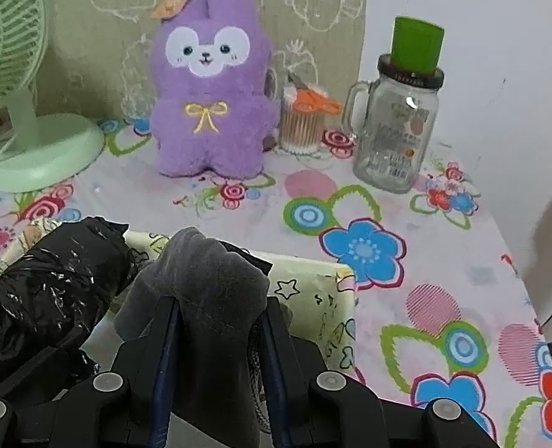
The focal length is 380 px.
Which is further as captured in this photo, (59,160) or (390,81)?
(59,160)

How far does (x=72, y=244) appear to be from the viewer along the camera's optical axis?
0.142m

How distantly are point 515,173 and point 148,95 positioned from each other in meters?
0.604

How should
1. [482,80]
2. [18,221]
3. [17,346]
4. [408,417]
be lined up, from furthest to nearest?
1. [482,80]
2. [18,221]
3. [17,346]
4. [408,417]

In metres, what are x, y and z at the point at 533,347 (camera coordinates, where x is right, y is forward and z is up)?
(0.236, 0.275, -0.111)

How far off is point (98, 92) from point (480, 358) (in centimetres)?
55.8

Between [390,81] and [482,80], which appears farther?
[482,80]

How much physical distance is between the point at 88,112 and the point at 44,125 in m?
0.082

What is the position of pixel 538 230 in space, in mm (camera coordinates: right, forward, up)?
(538, 644, -17)

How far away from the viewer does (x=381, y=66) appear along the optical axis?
1.167 feet

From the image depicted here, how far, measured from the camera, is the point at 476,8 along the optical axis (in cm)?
39.8

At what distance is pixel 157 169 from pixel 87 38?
221mm

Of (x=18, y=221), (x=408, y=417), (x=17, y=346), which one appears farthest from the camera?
(x=18, y=221)

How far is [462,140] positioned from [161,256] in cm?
53.7

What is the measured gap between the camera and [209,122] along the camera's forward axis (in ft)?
1.228

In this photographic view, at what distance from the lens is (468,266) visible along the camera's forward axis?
34.4 centimetres

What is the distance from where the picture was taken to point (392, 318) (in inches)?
11.57

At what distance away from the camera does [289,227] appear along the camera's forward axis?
0.364 m

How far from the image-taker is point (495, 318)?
0.978 feet

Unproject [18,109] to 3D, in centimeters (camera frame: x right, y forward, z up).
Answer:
(-29.9, 36.2, 13.7)

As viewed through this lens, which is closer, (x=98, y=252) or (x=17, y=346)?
(x=17, y=346)

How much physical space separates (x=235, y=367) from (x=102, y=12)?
19.07 inches

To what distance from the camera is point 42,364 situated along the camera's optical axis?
0.340ft
